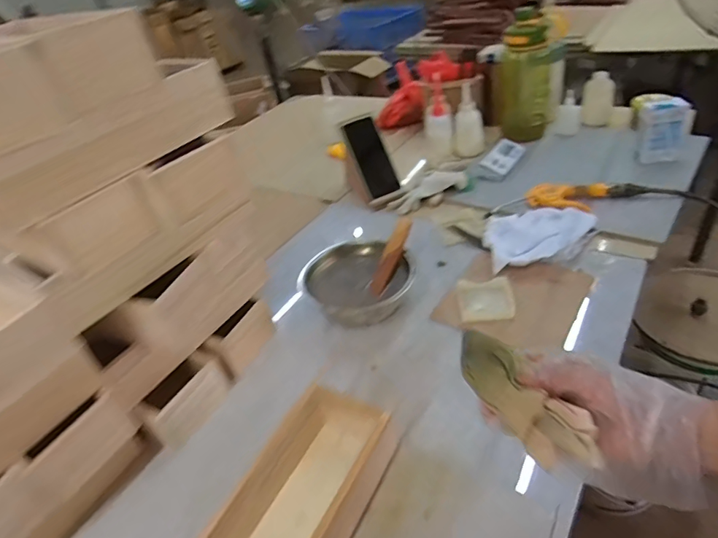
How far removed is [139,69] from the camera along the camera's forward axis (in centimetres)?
43.8

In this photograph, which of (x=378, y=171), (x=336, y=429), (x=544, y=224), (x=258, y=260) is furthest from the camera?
(x=378, y=171)

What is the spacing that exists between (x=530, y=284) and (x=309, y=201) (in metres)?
0.51

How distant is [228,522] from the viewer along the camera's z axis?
0.42 m

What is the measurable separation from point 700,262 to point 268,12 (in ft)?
6.23

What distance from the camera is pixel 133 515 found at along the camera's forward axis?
0.50 meters

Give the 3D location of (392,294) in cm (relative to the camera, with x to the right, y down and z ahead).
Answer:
(5.0, 3.9, 68.9)

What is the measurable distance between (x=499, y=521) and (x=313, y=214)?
70.8 cm

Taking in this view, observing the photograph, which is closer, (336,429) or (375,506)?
(375,506)

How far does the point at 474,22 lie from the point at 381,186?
1.50 m

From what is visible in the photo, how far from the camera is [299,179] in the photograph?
4.401ft

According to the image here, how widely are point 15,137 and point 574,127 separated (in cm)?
115.6

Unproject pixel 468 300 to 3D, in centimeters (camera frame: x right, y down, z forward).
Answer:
(15.7, 4.6, 66.6)

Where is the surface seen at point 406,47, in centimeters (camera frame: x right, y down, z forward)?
(21.7, -102.6, 214.0)

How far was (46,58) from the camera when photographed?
1.198 feet

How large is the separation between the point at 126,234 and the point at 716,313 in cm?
132.7

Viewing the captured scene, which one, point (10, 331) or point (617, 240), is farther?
point (617, 240)

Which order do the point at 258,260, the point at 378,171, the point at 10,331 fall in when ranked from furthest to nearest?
the point at 378,171, the point at 258,260, the point at 10,331

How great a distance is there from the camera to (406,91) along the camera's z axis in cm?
130.6

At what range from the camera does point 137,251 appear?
47.7cm

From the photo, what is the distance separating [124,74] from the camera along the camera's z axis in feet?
1.40

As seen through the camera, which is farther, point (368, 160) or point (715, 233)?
point (715, 233)

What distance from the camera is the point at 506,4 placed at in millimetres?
1992
